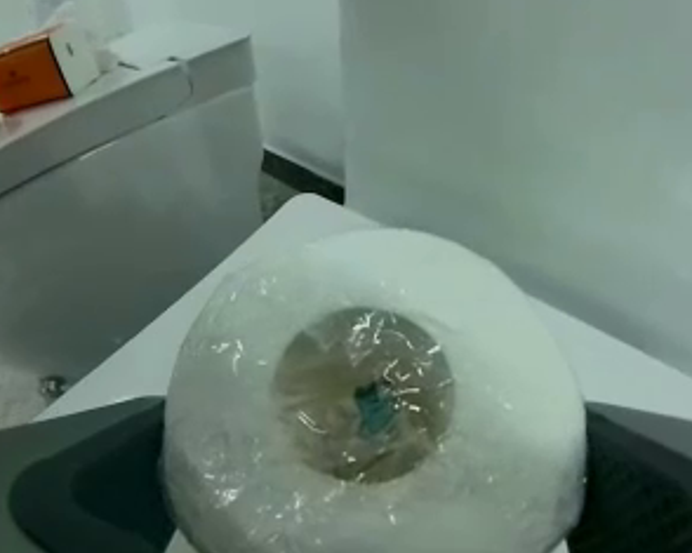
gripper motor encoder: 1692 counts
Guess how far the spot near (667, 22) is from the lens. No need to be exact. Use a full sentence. The estimated depth of the spot near (667, 22) from the camera is 95 millimeters.
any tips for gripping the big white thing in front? grip gently, the wrap may slip
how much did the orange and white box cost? i can't tell its price from a photo.
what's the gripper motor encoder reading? 1692 counts
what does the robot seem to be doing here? it seems to be holding or gripping a plastic-wrapped white roll over a white surface.
